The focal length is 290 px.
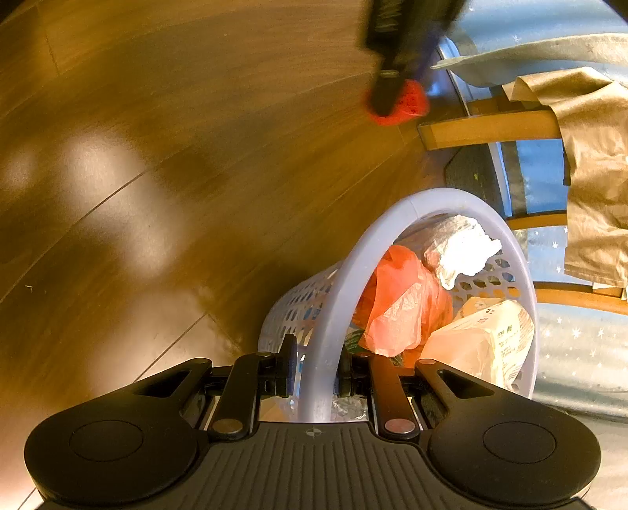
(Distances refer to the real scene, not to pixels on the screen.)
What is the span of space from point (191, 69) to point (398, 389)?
0.322 m

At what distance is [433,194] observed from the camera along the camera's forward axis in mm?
147

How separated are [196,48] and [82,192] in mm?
187

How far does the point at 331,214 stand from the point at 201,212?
16.5 cm

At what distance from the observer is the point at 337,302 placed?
4.56 inches

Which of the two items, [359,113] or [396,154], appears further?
[396,154]

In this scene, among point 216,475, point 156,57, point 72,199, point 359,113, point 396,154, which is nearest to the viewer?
point 216,475

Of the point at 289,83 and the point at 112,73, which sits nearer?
the point at 112,73

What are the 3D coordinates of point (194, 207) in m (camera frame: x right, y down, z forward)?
(-0.108, -0.059, 0.262)

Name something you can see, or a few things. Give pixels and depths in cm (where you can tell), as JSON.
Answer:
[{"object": "orange plastic bag", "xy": [400, 302], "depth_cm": 13.7}, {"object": "pale printed bag", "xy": [486, 336], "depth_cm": 13.2}, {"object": "lilac mesh basket", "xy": [338, 297]}]

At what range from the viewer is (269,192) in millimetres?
312

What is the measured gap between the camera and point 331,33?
35.5cm

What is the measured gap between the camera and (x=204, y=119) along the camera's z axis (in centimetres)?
25.7

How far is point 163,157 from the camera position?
23.7cm

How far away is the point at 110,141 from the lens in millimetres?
202

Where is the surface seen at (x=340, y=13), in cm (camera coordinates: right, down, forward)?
(4.7, -42.8, 36.5)

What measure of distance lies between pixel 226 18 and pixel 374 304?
35.7 centimetres

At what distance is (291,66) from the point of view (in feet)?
1.036
